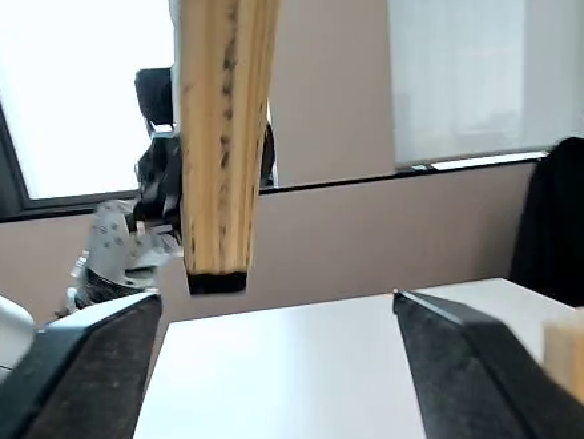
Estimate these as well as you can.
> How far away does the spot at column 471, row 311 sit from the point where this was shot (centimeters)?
approximately 7.7 cm
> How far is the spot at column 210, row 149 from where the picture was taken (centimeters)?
approximately 12.6 cm
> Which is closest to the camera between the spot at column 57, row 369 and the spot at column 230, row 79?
the spot at column 57, row 369
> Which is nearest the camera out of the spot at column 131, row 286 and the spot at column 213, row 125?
the spot at column 213, row 125
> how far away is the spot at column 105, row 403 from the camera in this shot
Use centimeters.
approximately 7.0 cm
